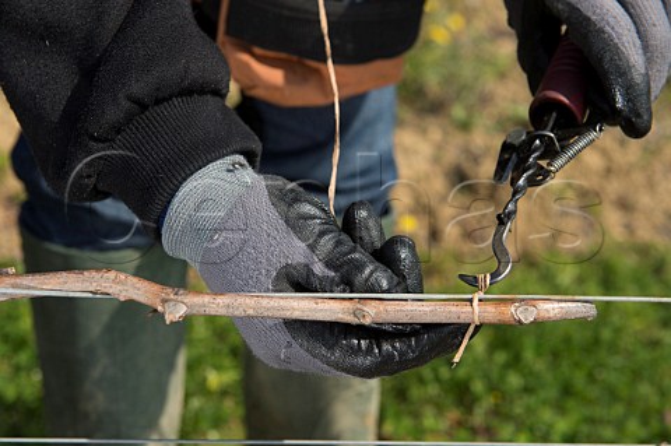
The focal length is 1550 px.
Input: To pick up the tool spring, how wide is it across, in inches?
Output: 0.3
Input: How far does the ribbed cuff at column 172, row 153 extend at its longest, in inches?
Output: 3.7
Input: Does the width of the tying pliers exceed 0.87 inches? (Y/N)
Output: Y
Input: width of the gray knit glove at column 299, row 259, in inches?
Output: 4.2
